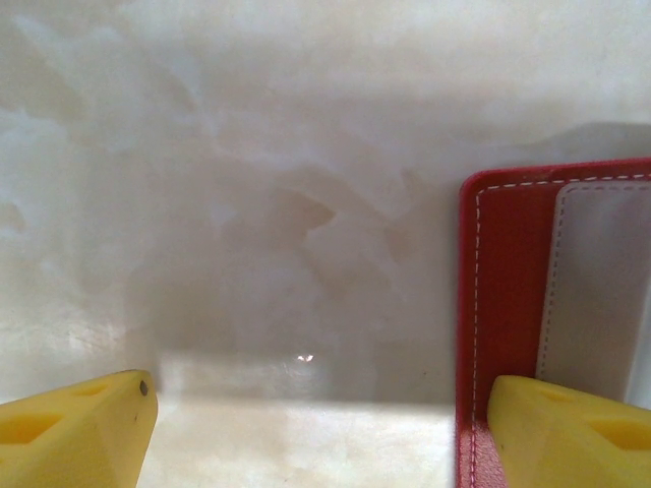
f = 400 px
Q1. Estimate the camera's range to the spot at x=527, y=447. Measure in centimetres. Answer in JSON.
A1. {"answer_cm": 7.9}

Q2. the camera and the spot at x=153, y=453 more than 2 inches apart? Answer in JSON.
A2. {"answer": true}

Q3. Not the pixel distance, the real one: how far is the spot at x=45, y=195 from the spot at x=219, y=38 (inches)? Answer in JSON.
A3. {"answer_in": 2.0}

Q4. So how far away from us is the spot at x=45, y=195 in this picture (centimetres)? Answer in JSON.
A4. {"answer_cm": 8.7}

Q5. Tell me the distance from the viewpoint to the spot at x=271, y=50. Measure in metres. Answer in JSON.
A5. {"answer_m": 0.078}

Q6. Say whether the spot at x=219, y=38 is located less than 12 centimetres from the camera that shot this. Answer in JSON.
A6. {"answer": true}

